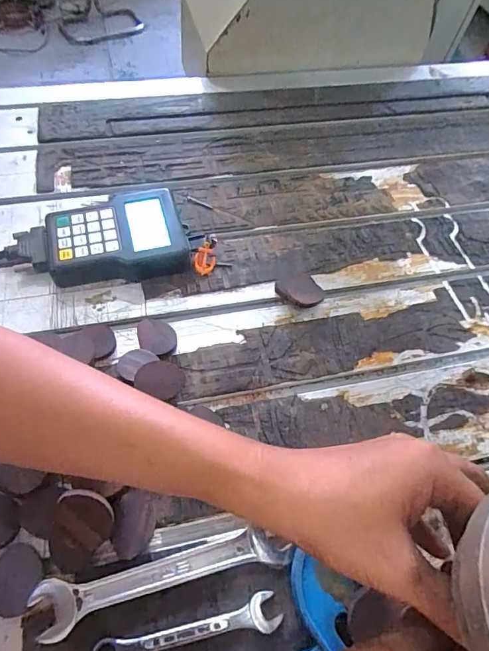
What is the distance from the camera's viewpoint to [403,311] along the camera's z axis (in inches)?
18.67

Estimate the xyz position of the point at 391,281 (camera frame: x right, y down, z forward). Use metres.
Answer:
(0.170, -0.053, 0.496)

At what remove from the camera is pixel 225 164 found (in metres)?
0.564

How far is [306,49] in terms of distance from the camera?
27.33 inches

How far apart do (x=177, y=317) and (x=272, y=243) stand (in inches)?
6.03

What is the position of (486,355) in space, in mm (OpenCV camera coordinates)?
(252, 30, 459)

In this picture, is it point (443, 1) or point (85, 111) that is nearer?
point (85, 111)

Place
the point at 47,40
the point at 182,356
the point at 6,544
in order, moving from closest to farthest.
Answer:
the point at 6,544 < the point at 182,356 < the point at 47,40

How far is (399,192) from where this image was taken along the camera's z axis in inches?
22.69

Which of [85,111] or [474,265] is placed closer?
[474,265]

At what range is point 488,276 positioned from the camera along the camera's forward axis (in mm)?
515

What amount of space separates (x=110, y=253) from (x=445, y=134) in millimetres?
557

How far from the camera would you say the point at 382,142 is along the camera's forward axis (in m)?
0.627

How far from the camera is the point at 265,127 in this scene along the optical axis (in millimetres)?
614

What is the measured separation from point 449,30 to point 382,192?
0.923 meters

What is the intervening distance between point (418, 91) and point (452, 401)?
560mm

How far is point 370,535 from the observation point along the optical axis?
7.91 inches

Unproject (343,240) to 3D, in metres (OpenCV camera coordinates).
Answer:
(0.121, -0.107, 0.519)

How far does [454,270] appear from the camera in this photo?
517 mm

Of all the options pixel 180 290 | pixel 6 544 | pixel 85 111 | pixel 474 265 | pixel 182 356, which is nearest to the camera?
pixel 6 544

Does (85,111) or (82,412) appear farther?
(85,111)

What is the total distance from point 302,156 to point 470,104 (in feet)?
1.119

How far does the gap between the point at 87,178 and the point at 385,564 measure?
51.8cm
